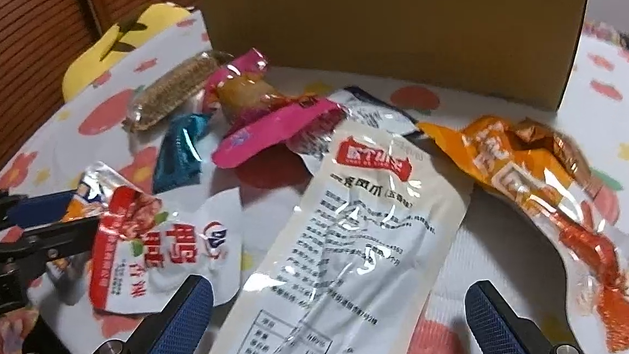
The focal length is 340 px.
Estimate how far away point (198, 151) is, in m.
0.209
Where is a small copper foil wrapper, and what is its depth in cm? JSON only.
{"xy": [534, 134], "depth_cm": 16.5}
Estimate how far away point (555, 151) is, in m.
0.155
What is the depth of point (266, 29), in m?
0.251
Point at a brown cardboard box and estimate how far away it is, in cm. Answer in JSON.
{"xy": [477, 5], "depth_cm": 17.4}
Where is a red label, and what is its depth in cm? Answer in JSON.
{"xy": [352, 153], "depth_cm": 16.5}
